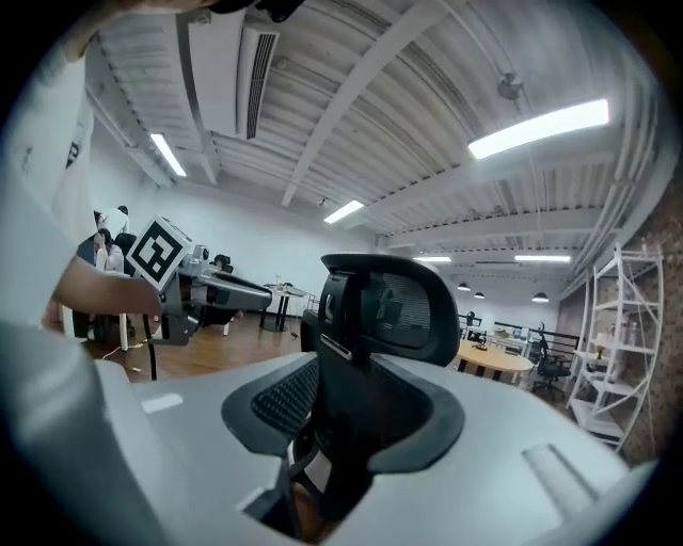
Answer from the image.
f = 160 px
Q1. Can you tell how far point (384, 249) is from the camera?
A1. approximately 502.5 cm

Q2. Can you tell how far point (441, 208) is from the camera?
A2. approximately 283.6 cm

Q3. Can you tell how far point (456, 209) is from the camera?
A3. approximately 268.9 cm

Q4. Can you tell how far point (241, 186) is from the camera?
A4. approximately 304.1 cm

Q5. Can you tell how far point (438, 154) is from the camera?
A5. approximately 164.9 cm

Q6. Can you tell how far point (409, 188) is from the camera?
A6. approximately 244.9 cm

